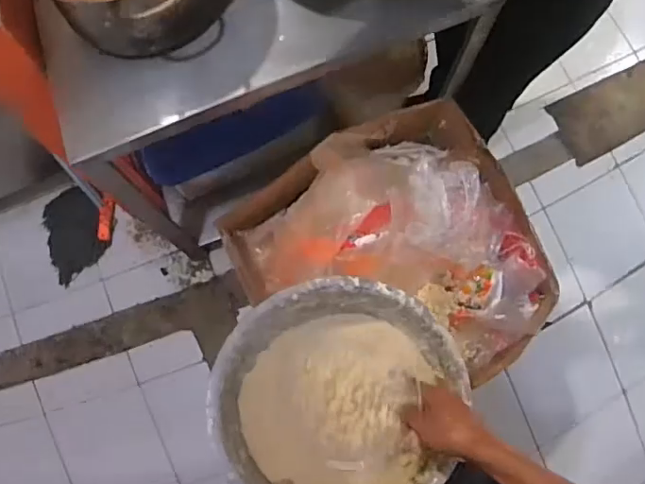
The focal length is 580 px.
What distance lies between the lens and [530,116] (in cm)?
165.0

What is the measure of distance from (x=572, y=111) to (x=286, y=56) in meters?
1.30

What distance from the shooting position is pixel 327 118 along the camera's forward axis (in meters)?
1.27

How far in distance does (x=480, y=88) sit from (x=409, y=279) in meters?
0.42

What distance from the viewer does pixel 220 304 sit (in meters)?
1.56

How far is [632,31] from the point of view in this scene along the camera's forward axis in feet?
5.54

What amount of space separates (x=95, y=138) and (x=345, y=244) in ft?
1.29

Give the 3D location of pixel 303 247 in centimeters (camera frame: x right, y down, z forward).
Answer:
(-2.9, 0.8, 88.2)

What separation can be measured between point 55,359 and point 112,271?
12.07 inches

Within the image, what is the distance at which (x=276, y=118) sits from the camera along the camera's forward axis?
4.047 ft

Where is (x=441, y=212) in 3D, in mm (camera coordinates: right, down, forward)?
(181, -42, 869)

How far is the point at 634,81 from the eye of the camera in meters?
1.71

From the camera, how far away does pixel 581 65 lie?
1.65m

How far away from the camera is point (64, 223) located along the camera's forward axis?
5.145 feet

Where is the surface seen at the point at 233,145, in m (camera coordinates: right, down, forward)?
(-0.198, -0.213, 1.262)

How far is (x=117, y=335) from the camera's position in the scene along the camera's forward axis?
4.940ft
